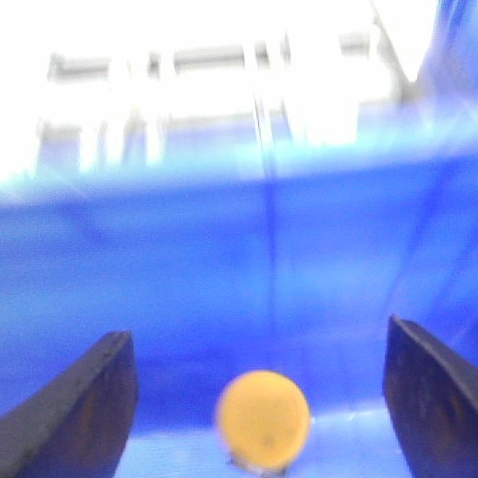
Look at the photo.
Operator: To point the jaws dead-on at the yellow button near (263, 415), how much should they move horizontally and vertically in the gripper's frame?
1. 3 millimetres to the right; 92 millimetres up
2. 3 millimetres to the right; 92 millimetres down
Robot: 2
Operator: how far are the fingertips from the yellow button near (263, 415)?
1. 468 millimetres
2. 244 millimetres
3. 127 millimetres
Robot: 3
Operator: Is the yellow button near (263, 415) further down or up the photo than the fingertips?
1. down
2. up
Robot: 1
